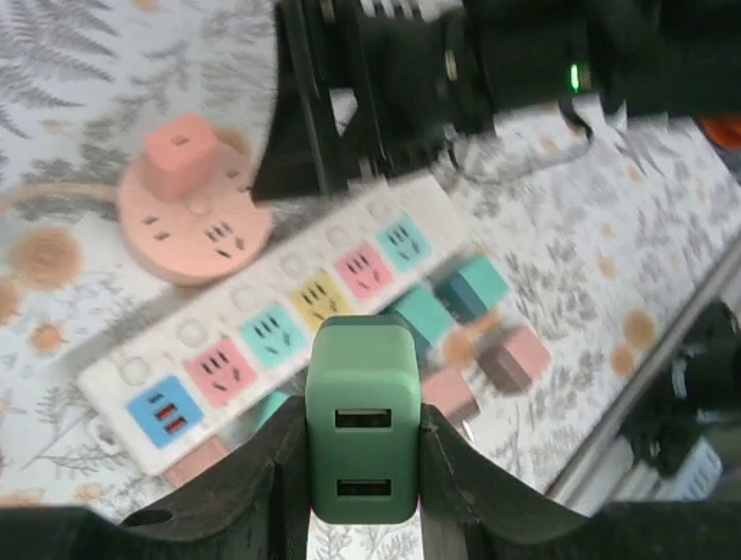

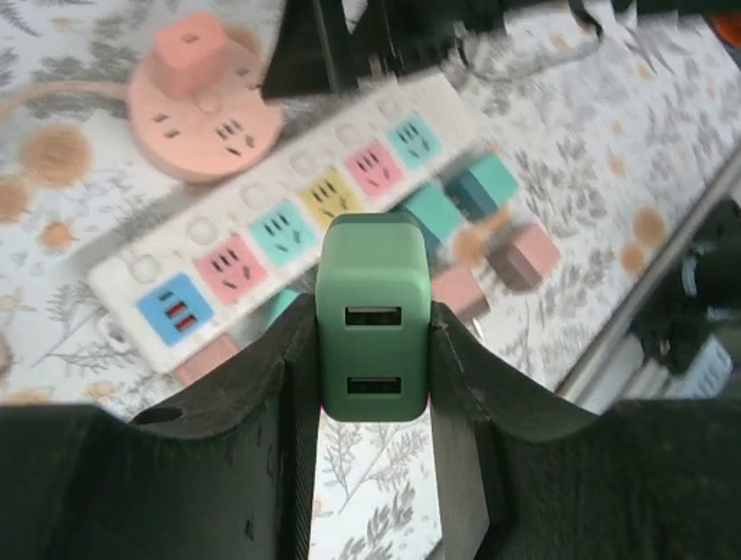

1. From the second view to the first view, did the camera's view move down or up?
up
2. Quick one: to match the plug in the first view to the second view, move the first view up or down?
up
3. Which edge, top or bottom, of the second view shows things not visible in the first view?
bottom
